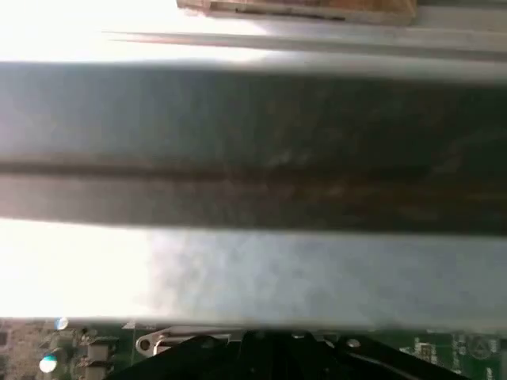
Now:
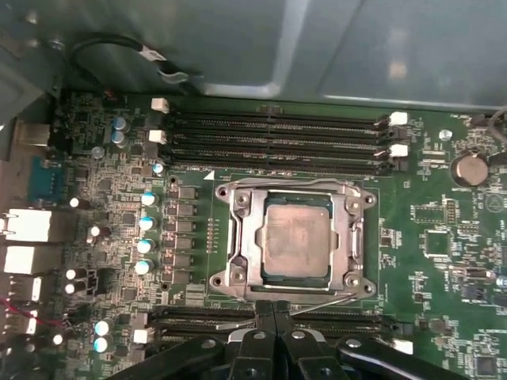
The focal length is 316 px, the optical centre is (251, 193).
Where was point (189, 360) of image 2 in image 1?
on the gripper
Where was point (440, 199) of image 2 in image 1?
[413, 345]
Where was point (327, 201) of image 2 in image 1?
hidden
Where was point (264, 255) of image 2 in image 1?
out of view
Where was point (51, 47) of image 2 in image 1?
out of view
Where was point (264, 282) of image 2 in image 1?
out of view
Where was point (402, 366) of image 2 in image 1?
on the gripper
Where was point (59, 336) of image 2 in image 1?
out of view
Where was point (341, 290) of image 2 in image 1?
out of view
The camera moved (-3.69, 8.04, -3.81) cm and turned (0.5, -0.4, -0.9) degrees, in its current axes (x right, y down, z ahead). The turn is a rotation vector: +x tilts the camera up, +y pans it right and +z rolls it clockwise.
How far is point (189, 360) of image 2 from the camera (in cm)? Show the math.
In image 1: it moves with the camera, so can't triangulate
Estimated depth ≈ 9.6 cm
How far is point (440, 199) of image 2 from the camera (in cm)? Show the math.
In image 1: (413, 345)
Lens distortion: small
Without the rotation = (413, 345) rotated by (-0.5, 0.4, 0.9) degrees = (414, 352)
Disparity in y = 352 - 199 = 153 px
Pixels from centre = 352 - 193 = 159 px
Depth = (focal length · move down - pixels from centre · move ahead) / disparity = (316 · 8.04 - 159 · (-3.81)) / 153 = (2540.64 - (-605.79)) / 153 = 3146.43 / 153 = 20.6 cm
